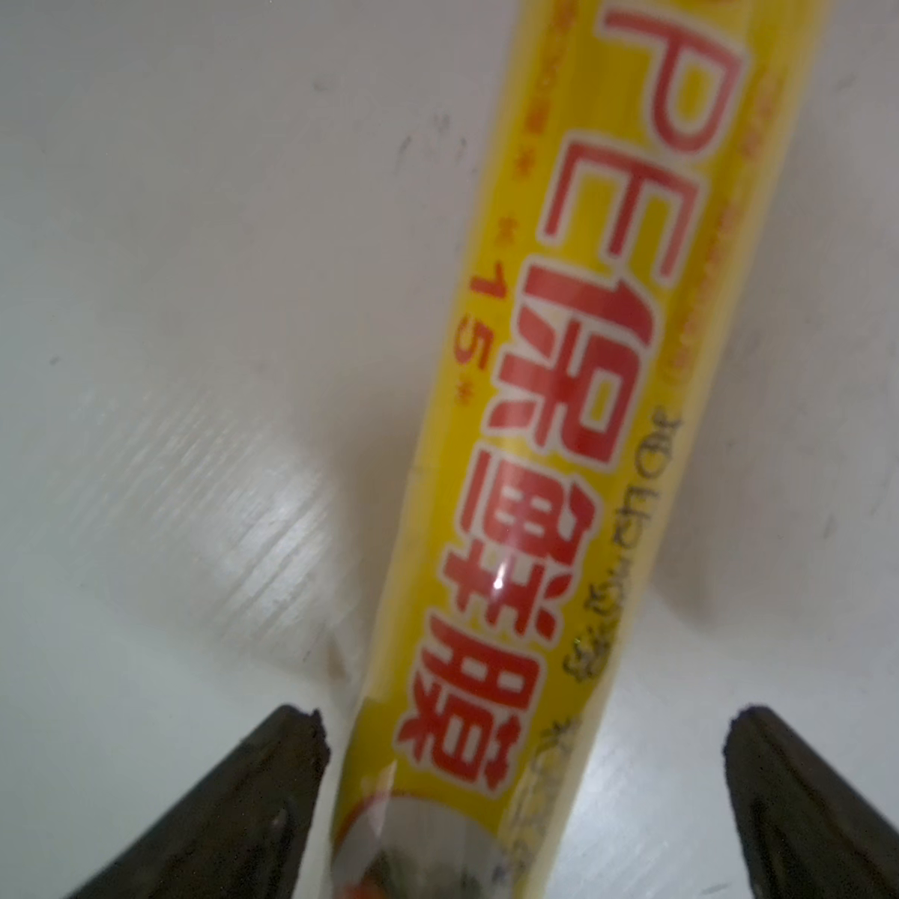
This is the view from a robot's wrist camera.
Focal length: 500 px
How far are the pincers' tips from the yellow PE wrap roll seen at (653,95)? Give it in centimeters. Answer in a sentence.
The distance from the fingertips to the yellow PE wrap roll seen at (653,95) is 9.6 centimetres.
